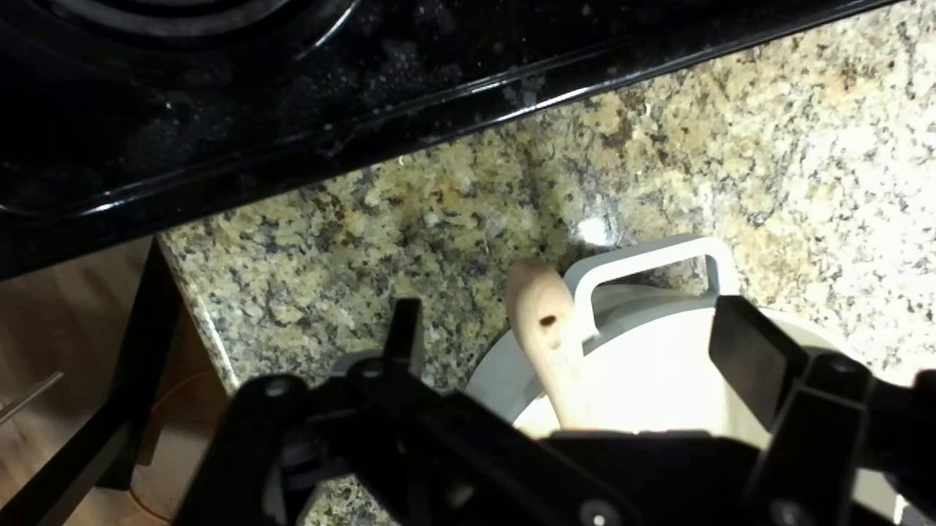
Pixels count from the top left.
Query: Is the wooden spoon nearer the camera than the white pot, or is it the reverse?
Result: the wooden spoon
